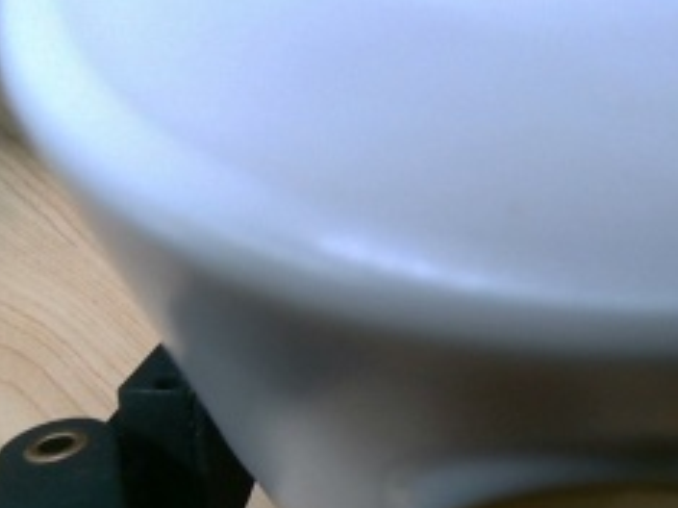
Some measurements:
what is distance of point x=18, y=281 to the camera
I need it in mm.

Depth: 173 mm.

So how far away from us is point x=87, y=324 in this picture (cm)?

Approximately 16.3 cm.

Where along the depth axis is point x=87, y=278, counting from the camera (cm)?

It's 17.2 cm away.

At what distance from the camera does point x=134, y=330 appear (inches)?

6.4 in from the camera.

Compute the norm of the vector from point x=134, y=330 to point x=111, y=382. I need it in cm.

It comes to 1.4 cm.

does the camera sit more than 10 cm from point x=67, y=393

Yes

